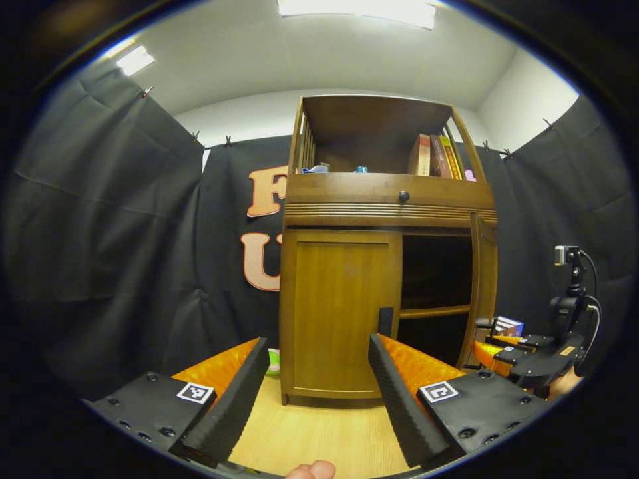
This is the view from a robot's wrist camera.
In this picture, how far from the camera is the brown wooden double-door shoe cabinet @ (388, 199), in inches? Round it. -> Approximately 19 inches.
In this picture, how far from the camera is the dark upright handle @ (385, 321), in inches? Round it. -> Approximately 17 inches.
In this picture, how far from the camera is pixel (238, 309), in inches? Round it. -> Approximately 42 inches.
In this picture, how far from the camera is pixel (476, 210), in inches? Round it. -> Approximately 18 inches.
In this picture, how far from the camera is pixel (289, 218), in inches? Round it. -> Approximately 20 inches.
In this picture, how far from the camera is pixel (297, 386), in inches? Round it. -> Approximately 18 inches.
